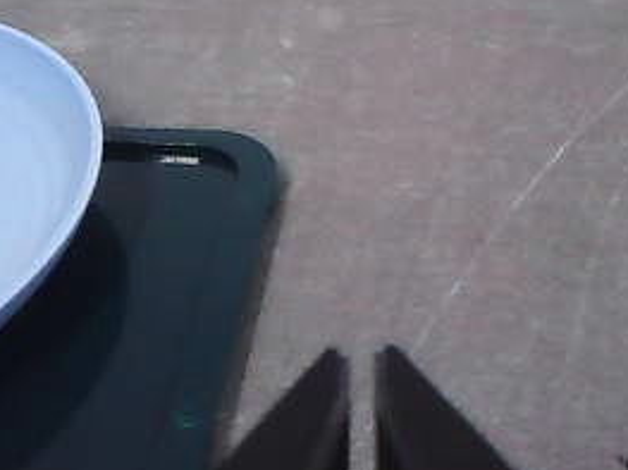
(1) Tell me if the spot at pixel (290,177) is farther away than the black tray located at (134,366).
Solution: yes
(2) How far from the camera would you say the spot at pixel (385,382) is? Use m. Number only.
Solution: 0.111
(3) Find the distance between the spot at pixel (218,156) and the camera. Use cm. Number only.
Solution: 35.7
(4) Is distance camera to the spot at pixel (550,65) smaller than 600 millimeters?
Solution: yes
